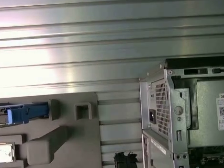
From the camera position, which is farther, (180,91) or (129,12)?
(129,12)

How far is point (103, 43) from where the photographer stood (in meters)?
0.379

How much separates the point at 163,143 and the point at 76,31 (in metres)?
0.266

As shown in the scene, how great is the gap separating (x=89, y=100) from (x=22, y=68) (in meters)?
0.147

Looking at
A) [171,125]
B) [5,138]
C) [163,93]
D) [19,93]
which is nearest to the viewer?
[171,125]

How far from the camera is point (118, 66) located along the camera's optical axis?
37.6 centimetres

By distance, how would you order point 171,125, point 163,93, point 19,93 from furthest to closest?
point 19,93, point 163,93, point 171,125

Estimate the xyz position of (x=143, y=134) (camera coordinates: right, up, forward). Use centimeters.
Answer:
(5.8, -9.3, 34.7)

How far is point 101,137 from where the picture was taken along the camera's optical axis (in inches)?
14.31

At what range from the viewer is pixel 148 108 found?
0.357 m

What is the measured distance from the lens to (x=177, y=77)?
0.683 feet

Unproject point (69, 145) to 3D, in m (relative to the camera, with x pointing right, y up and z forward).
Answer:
(-0.082, -0.118, 0.356)

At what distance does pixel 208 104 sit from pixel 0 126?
0.242m

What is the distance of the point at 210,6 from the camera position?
0.391m

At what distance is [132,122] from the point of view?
369 millimetres

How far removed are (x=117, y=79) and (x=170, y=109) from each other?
0.604ft

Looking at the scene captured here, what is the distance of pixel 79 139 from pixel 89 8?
257mm

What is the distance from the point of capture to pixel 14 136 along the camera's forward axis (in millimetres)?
342

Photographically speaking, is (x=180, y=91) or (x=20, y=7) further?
(x=20, y=7)

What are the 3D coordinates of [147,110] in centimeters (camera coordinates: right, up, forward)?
(6.8, -5.1, 35.8)

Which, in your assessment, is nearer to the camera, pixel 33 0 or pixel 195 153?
pixel 195 153

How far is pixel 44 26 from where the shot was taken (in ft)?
1.241

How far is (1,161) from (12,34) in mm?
244
